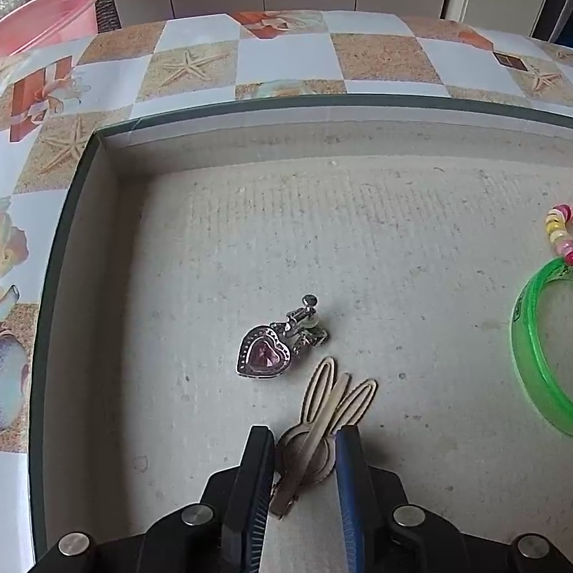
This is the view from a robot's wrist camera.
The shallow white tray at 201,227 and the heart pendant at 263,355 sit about 6.6 cm from each other.
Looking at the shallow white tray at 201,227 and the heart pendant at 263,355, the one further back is the shallow white tray.
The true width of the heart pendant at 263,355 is 1.7 cm.
